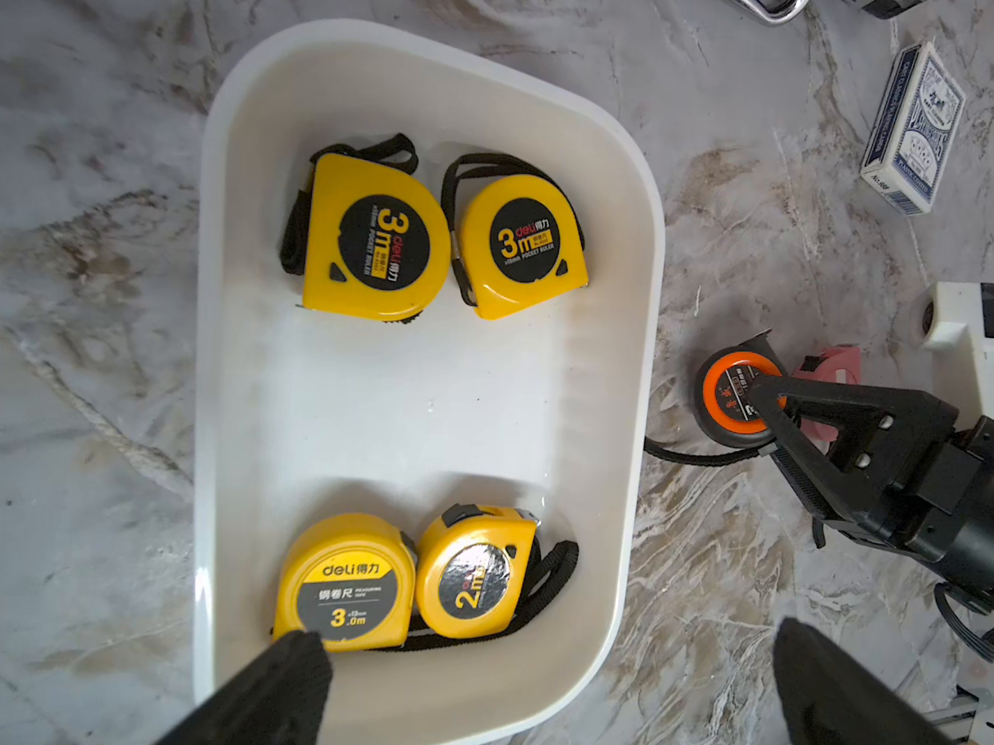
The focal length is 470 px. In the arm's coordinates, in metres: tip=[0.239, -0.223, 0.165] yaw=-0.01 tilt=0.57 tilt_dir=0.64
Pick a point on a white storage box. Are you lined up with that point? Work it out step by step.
White storage box: at (394, 422)
Spot straight below the gripper: (412, 457)
Gap right in the picture ≈ -0.007 m
Gap up in the picture ≈ 0.017 m
Picture right, in the arm's axes = (cos(yaw), sin(yaw)) = (cos(-0.01), sin(-0.01)) = (1.000, -0.010)
Picture up, in the arm's axes = (-sin(yaw), cos(yaw)) = (0.010, 1.000)
Move = gap right × picture right + gap up × picture up = -0.007 × (1.000, -0.010) + 0.017 × (0.010, 1.000) = (-0.007, 0.017) m
New position = tip + move = (0.239, -0.223) + (-0.007, 0.017) = (0.232, -0.206) m
Distance to move = √((-0.007)² + 0.017²) = 0.018 m
Lined up (within 0.02 m)? 0.018 < 0.02, so yes
